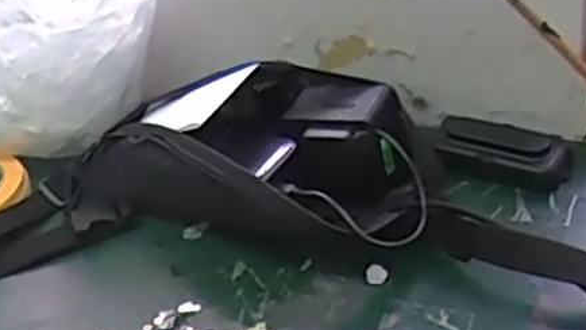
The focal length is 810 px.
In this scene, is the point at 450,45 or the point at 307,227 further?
the point at 450,45

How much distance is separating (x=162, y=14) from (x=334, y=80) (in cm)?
19.2

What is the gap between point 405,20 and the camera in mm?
634

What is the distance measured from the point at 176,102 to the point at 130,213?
0.295ft

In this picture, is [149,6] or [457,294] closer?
[457,294]

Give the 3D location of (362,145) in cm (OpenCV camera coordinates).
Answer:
(4.9, -1.4, 56.7)

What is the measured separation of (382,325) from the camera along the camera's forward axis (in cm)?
51.4

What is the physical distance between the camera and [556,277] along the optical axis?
493 mm

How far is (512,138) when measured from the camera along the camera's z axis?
61.0 centimetres

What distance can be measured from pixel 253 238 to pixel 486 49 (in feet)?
0.765

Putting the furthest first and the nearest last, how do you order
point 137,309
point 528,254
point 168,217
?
point 168,217, point 137,309, point 528,254

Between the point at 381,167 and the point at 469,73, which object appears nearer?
the point at 381,167

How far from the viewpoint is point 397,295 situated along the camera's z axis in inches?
20.97

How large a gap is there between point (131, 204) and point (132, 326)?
0.105 meters

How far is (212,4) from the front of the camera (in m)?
0.684

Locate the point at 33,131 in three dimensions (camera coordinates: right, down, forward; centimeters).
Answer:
(-20.6, -2.7, 66.8)

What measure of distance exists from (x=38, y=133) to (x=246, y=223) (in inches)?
8.01

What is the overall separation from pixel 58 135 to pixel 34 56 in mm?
76

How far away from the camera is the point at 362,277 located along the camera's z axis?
0.551 meters

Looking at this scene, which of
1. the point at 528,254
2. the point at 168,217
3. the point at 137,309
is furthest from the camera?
the point at 168,217

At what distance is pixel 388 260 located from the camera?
0.549 meters

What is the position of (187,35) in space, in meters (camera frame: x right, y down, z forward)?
(-0.091, -0.112, 0.712)

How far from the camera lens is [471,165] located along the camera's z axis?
61.3 centimetres
